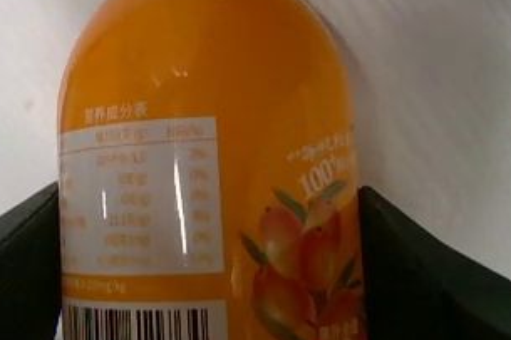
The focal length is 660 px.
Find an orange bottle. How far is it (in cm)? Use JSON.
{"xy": [213, 278], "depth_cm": 10.2}
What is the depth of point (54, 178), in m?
0.194
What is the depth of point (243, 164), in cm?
10.6
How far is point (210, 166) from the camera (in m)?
0.105
